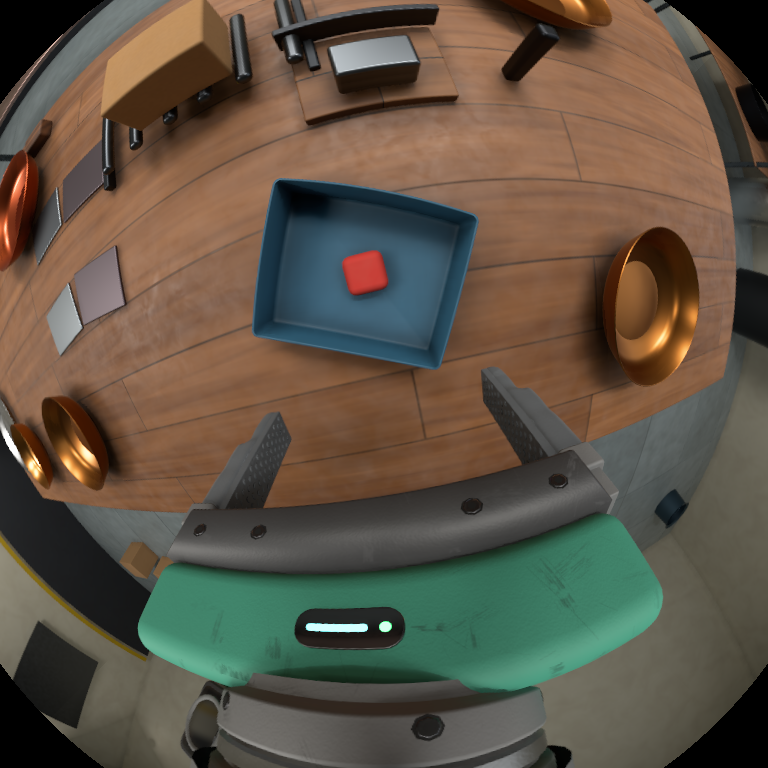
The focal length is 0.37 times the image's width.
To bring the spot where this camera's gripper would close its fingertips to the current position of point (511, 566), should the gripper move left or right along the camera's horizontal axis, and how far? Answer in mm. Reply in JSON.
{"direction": "right", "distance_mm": 24}

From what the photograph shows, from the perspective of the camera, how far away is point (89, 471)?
454 mm

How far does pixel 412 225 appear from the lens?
12.35 inches

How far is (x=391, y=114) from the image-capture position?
25.1 cm

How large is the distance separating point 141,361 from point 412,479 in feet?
1.744

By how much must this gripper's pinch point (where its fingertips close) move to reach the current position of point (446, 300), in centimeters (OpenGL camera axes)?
(7.7, 11.3, -17.8)

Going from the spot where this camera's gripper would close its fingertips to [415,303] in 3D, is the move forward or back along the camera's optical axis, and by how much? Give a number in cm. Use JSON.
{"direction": "forward", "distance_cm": 20.3}

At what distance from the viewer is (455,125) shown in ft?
0.840

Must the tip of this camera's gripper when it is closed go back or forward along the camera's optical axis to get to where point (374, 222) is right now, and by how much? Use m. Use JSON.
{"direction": "forward", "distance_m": 0.159}

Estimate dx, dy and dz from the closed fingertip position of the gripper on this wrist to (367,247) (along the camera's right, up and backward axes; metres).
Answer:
(-0.018, 0.180, -0.172)

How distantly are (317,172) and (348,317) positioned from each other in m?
0.199

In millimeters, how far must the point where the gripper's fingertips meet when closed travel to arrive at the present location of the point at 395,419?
280

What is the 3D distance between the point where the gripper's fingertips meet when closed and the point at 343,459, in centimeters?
33.3

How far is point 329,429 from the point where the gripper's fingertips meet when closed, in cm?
30.0

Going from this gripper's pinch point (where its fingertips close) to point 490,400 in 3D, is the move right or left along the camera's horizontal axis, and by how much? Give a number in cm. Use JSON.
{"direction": "right", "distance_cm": 5.5}

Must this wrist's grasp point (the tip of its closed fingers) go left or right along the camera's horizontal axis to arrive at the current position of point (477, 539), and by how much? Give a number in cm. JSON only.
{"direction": "right", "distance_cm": 2.0}

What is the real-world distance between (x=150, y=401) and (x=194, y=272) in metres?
0.267

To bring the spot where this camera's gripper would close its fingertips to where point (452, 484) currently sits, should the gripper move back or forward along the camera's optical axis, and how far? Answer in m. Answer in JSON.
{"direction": "back", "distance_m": 0.090}

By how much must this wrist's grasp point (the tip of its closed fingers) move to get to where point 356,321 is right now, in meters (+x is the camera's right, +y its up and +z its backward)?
(-0.034, 0.093, -0.211)

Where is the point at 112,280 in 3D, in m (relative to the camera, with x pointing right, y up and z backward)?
(-0.462, 0.176, -0.308)
